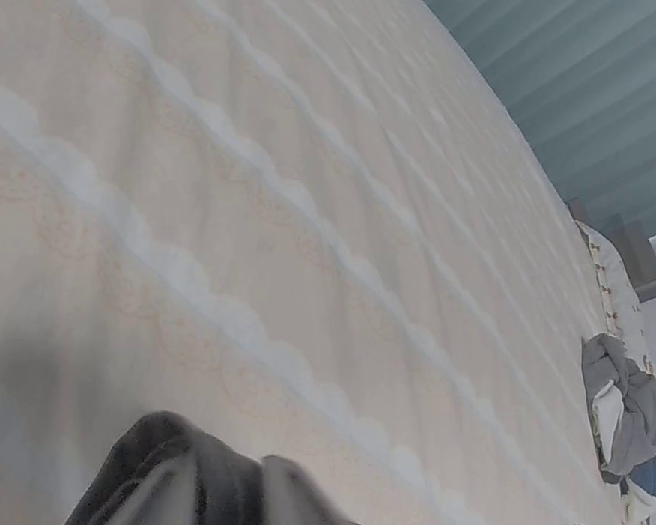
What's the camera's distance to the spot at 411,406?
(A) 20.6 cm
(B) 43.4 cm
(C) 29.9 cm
(A) 20.6 cm
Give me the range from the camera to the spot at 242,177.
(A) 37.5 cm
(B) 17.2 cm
(B) 17.2 cm
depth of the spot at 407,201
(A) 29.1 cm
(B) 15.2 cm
(A) 29.1 cm
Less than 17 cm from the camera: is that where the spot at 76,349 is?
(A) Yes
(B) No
(A) Yes
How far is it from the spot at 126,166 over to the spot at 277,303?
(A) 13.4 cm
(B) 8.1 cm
(B) 8.1 cm
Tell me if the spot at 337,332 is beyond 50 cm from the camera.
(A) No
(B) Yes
(A) No
